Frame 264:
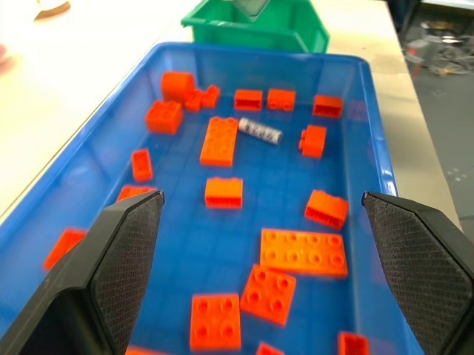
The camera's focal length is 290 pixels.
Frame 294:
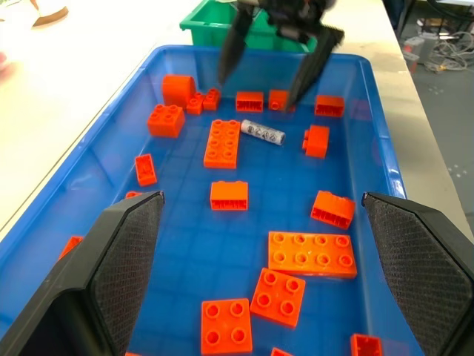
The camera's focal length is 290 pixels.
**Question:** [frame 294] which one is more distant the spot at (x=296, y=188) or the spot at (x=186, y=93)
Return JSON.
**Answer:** {"estimate": "spot at (x=186, y=93)"}

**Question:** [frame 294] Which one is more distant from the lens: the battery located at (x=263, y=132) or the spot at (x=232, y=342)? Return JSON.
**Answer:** {"estimate": "battery located at (x=263, y=132)"}

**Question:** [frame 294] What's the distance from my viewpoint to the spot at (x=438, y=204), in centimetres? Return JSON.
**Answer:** {"estimate_cm": 25.0}

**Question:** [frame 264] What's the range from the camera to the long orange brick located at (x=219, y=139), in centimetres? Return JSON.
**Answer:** {"estimate_cm": 28.9}

